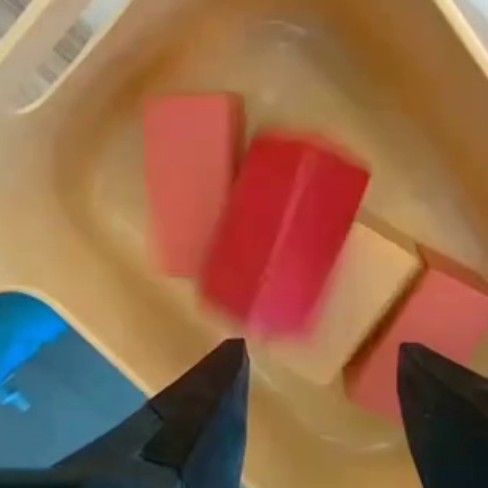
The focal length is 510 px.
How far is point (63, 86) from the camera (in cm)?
14.4
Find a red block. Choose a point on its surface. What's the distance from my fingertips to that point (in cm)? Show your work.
Where the fingertips would meet: pixel (327, 364), depth ≈ 10.9 cm
Red block: pixel (299, 187), depth ≈ 14.5 cm
Forward = object depth − fingertip depth = 14.5 − 10.9 = 3.6 cm
Right of the fingertips ≈ -0.5 cm
Down from the fingertips ≈ -4.4 cm
Straight-line distance = √(forward² + right² + down²) = √(3.6² + (-0.5)² + (-4.4)²) = 5.7 cm
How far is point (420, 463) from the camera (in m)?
0.09
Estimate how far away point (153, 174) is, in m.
0.17
